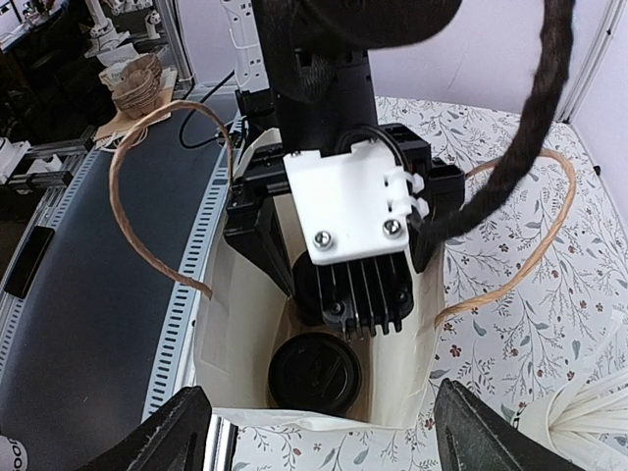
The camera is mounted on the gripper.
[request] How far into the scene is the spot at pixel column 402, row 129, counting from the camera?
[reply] 20 cm.
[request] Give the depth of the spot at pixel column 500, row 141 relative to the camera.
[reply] 63 cm.
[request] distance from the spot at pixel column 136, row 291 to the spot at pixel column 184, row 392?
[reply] 46 cm.
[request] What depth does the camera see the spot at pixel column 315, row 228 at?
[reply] 12 cm.
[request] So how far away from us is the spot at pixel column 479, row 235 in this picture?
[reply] 50 cm.
